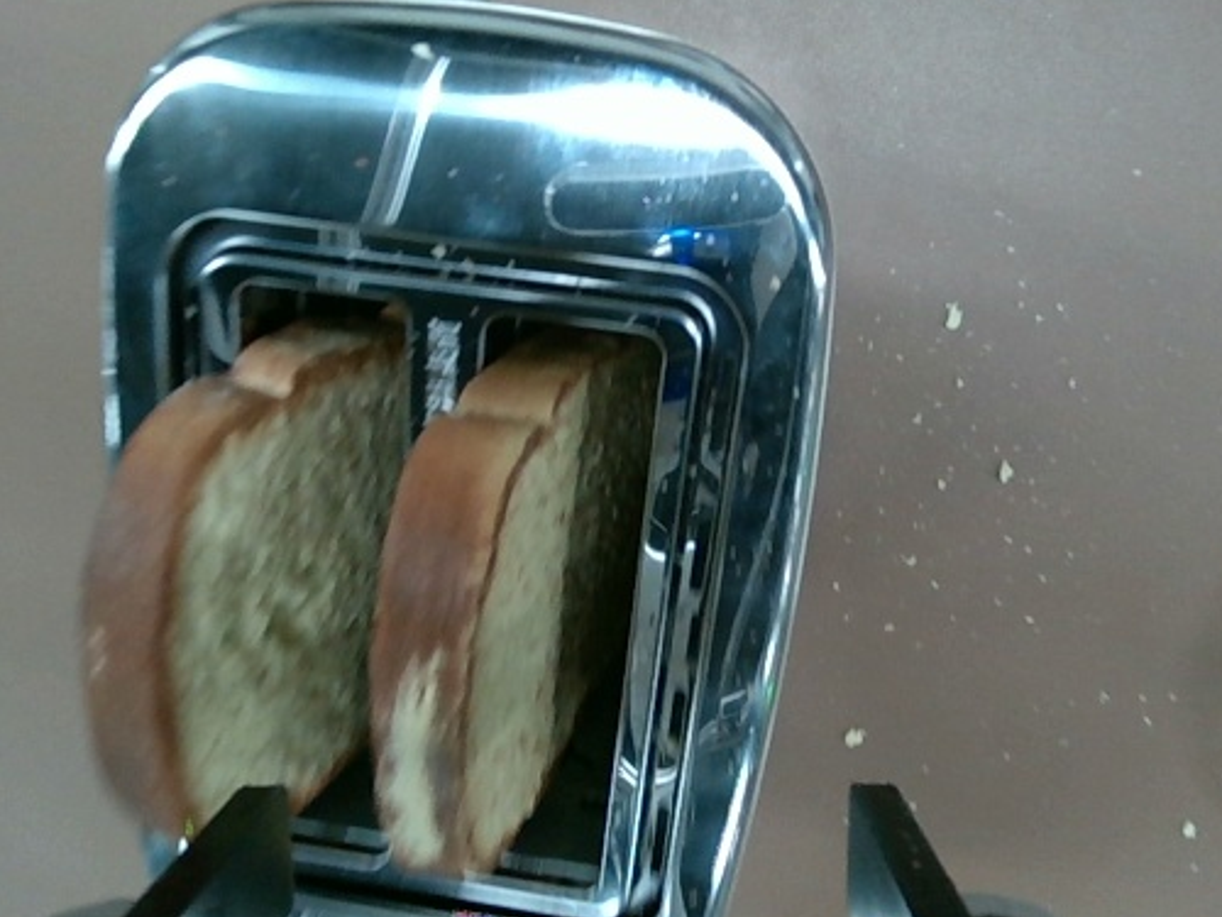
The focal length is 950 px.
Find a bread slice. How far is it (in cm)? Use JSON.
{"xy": [512, 544], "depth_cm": 16.9}
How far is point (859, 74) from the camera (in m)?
0.334
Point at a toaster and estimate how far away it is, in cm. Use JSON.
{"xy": [490, 172], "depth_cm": 17.7}
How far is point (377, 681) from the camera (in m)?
0.161
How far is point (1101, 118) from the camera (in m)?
0.330
